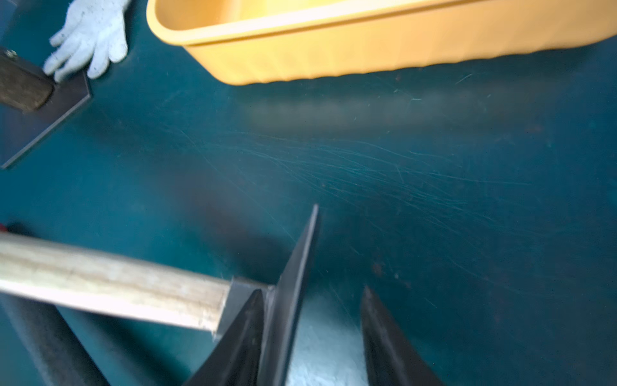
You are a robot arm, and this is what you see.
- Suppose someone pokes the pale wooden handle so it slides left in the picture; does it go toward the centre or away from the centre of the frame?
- away from the centre
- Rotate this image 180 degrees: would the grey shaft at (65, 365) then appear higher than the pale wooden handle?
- yes
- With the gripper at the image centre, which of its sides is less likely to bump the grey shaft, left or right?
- right
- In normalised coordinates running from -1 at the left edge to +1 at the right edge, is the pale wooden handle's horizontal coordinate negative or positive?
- negative
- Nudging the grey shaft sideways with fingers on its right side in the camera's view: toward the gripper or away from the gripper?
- away from the gripper
